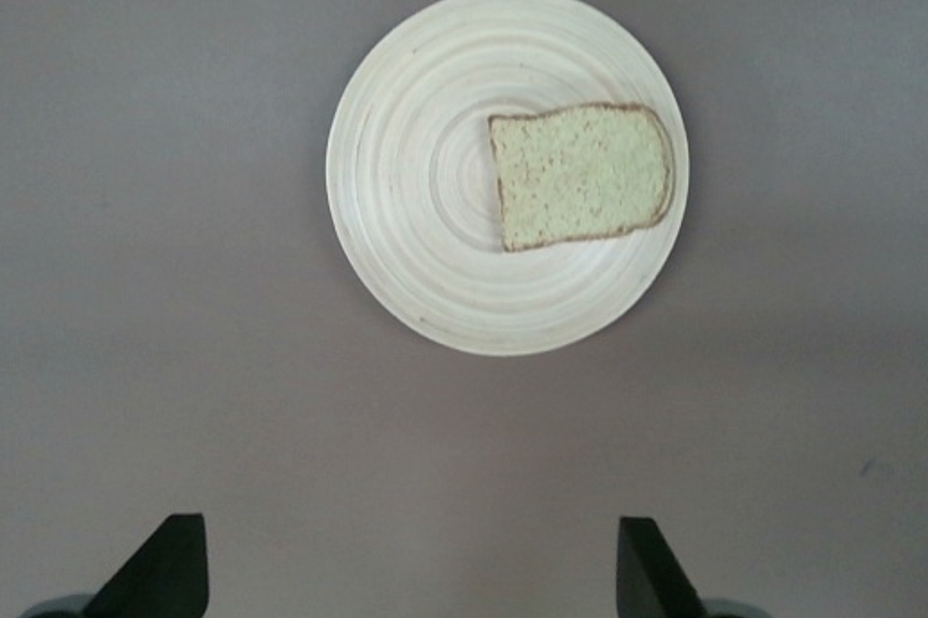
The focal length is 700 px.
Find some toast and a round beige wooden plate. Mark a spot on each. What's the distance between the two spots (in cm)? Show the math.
Toast: pixel (581, 173), depth ≈ 57.8 cm
Round beige wooden plate: pixel (415, 197), depth ≈ 62.3 cm
Offset across the image ≈ 14.0 cm
Depth offset = 62.3 - 57.8 = 4.5 cm
Total distance = sqrt(offset across the image^2 + depth offset^2) = sqrt(14.0^2 + 4.5^2) = 14.7 cm
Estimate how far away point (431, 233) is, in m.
0.627
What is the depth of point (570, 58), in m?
0.570
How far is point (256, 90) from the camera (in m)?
0.631
